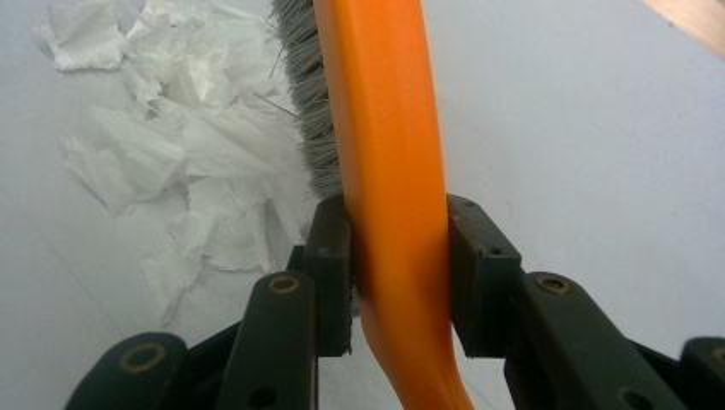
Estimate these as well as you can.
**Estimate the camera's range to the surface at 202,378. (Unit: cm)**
6.4

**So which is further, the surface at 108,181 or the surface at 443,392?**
surface at 108,181

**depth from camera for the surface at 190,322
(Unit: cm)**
16.0

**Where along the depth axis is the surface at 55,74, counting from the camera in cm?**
18.8

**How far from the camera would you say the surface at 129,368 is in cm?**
5.4

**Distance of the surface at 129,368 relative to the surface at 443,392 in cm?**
6.9

